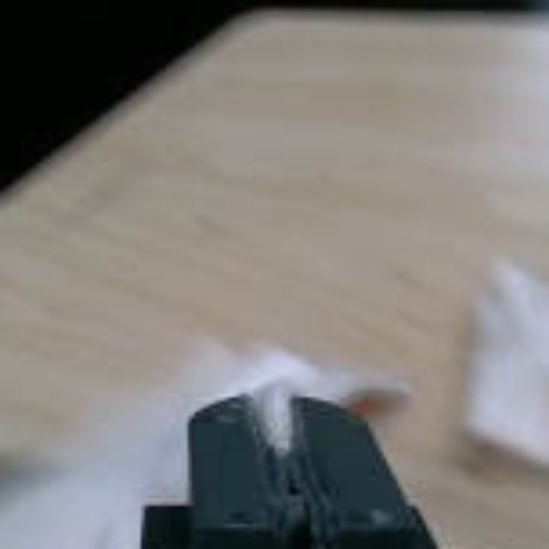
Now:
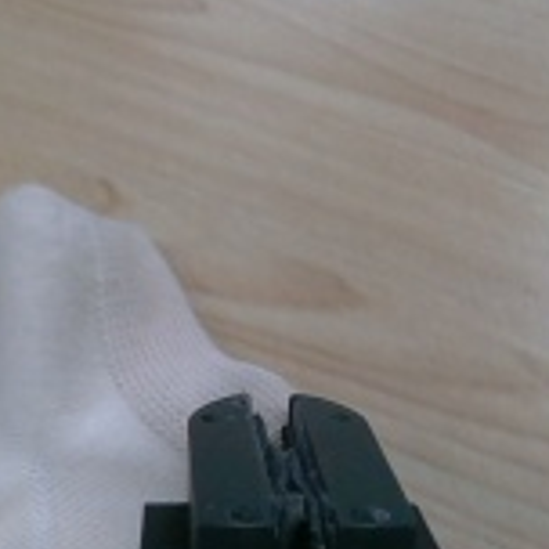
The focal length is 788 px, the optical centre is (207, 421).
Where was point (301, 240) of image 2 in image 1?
out of view
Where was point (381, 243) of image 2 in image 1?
out of view
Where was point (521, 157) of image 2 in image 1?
out of view
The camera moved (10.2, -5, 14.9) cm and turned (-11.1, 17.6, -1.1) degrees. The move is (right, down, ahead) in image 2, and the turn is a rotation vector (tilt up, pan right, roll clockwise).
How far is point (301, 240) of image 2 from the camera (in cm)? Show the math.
Same point in image 1: out of view, so can't triangulate
Estimated depth ≈ 14.7 cm
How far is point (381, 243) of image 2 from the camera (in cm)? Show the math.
Same point in image 1: out of view, so can't triangulate
Estimated depth ≈ 14.6 cm
